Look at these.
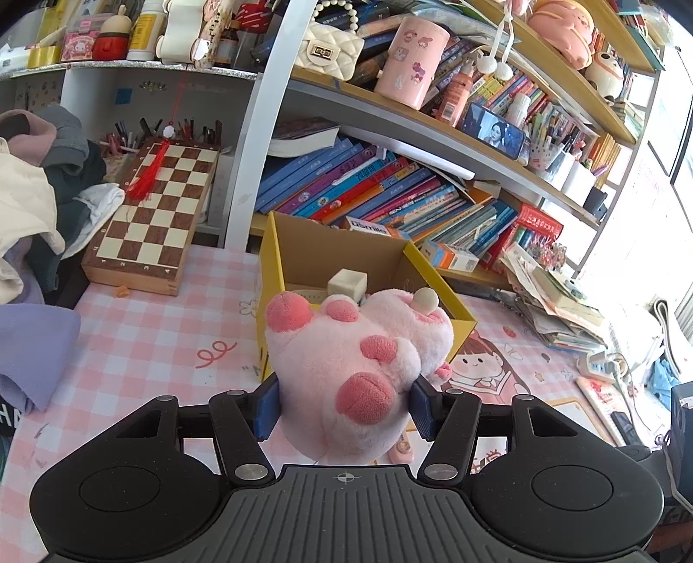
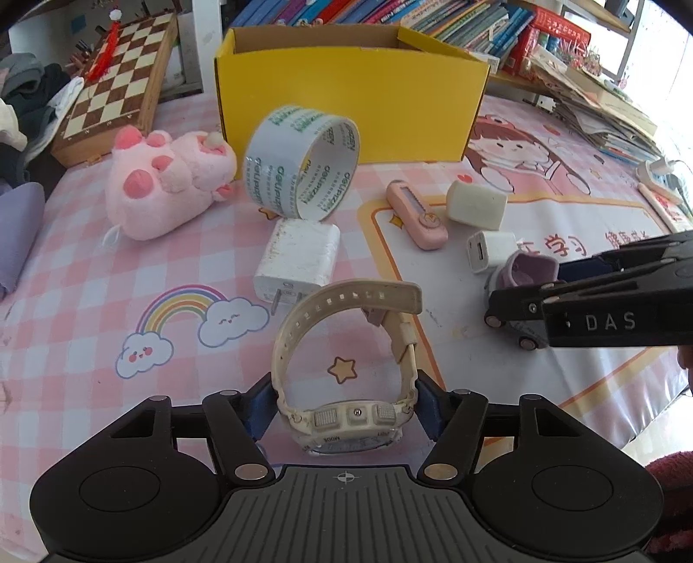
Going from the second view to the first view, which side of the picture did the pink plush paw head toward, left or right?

right

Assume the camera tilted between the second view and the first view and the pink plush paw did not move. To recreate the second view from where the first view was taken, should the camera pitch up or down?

down

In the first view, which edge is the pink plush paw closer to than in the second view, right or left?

right

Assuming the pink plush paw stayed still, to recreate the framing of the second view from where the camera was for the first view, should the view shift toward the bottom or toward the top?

toward the bottom

